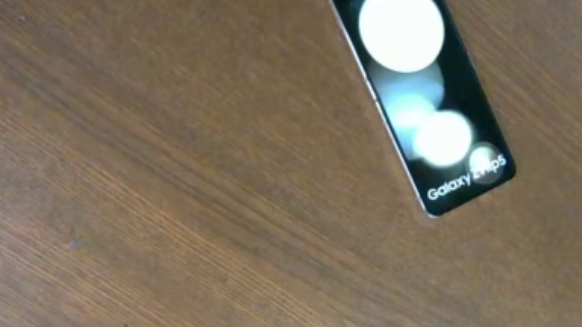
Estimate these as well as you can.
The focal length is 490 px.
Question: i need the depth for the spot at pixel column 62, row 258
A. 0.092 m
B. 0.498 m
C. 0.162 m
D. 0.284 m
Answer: D. 0.284 m

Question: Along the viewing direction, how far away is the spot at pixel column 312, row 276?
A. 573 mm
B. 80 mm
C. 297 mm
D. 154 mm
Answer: C. 297 mm

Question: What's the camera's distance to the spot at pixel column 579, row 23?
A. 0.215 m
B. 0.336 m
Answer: B. 0.336 m

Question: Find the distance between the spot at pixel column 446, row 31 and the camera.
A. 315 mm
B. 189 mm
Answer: A. 315 mm

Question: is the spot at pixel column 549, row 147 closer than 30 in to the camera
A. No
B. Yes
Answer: B. Yes

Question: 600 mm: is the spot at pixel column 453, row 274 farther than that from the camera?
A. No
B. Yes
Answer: A. No

